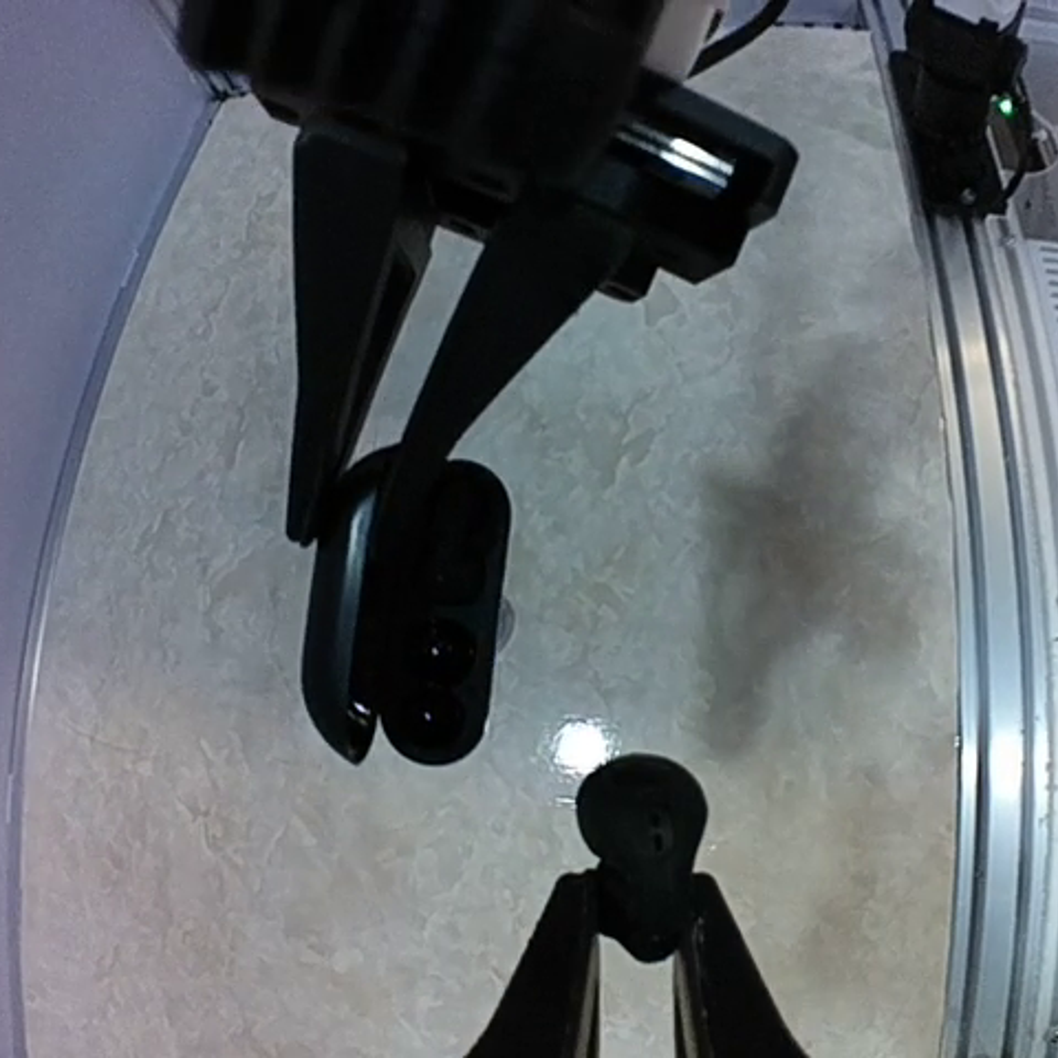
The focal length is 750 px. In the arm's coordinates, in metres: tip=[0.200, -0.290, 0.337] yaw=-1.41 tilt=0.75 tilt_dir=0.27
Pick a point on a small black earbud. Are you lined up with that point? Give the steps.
Small black earbud: pixel (640, 823)
Going straight down, the gripper lands at: (635, 907)
Gap right in the picture ~ 0.002 m
Gap up in the picture ~ 0.013 m
Picture right, in the arm's axes = (cos(yaw), sin(yaw)) = (cos(-1.41), sin(-1.41)) = (0.160, -0.987)
Picture up, in the arm's axes = (-sin(yaw), cos(yaw)) = (0.987, 0.160)
Move = gap right * picture right + gap up * picture up = 0.002 * (0.160, -0.987) + 0.013 * (0.987, 0.160) = (0.013, 0.000) m
Goal = tip + move = (0.200, -0.290) + (0.013, 0.000) = (0.213, -0.290) m
Distance to move = sqrt(0.013**2 + 0.000**2) = 0.013 m
Lined up (within 0.02 m)? 0.013 < 0.02, so yes
